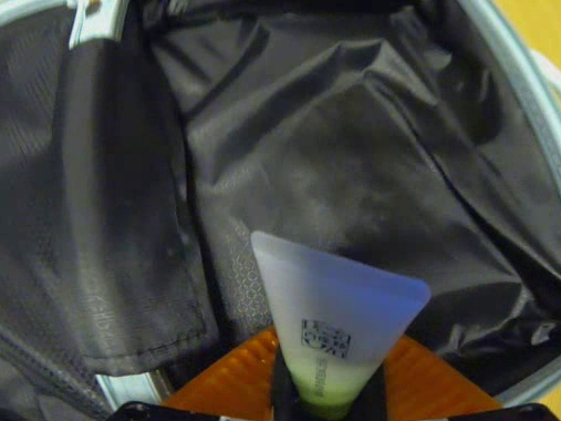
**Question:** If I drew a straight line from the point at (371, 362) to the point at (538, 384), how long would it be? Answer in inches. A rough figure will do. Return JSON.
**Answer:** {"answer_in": 4}

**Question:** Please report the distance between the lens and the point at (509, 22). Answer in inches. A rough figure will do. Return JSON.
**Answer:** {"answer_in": 6}

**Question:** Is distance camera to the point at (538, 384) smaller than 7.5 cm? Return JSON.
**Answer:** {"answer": false}

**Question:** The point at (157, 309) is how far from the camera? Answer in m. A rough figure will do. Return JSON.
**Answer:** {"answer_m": 0.12}

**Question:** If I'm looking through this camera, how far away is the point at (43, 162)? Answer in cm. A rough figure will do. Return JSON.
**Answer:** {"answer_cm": 14}

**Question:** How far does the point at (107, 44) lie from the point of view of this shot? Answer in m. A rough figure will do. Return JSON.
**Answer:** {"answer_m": 0.13}

